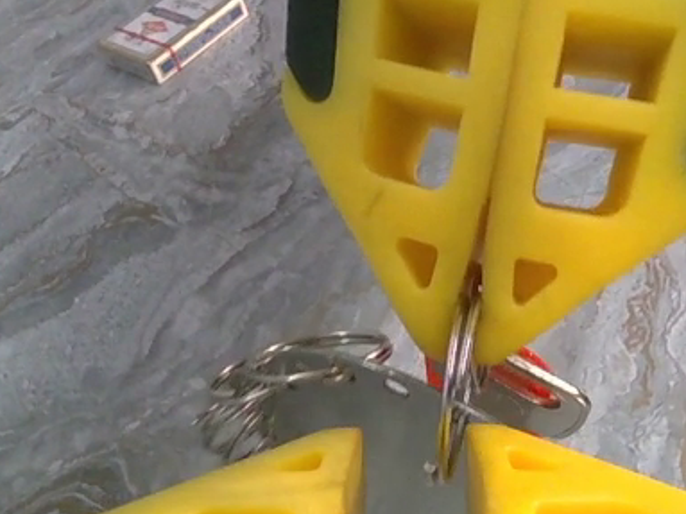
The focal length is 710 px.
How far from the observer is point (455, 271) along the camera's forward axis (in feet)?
0.270

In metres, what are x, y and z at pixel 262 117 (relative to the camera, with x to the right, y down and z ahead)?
(-0.048, -0.085, 0.428)

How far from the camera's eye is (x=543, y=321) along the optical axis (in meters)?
0.082

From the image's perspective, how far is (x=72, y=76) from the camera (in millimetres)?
498

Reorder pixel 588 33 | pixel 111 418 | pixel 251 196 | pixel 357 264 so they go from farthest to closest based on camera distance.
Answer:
pixel 251 196 > pixel 357 264 > pixel 111 418 > pixel 588 33

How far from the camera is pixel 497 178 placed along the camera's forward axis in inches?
3.02

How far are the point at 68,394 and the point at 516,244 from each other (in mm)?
296

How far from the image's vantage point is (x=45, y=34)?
0.541 meters

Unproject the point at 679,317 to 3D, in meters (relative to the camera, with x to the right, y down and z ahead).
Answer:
(0.142, 0.026, 0.288)

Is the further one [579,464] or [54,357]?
[54,357]

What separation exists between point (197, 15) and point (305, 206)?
0.643ft

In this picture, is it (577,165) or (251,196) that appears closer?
(577,165)

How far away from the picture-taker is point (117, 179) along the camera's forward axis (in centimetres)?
41.8

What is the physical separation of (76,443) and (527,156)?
0.288 m

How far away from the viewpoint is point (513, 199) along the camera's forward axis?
0.252 feet

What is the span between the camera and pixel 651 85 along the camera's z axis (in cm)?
7.1

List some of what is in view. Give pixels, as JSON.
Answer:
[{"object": "red-headed key", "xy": [531, 387]}]

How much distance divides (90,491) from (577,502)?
0.268m
